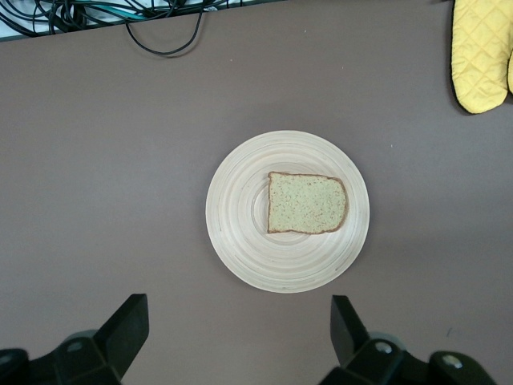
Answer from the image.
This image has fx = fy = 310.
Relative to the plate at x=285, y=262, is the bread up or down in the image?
up
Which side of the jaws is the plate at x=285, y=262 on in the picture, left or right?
right
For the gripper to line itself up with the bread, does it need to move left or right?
right
